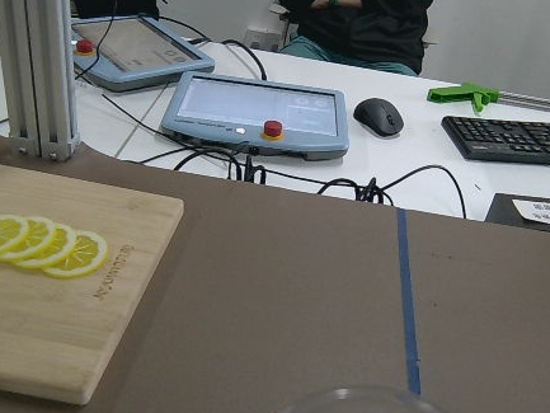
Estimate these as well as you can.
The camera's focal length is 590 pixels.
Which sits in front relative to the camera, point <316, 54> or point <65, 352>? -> point <65, 352>
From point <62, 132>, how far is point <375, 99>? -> 61.3 cm
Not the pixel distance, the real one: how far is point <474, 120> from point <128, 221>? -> 76.1 cm
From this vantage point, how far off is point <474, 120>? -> 109.2 cm
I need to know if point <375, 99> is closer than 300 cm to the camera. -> yes
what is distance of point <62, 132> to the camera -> 62.8 cm
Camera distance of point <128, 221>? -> 56.0 cm
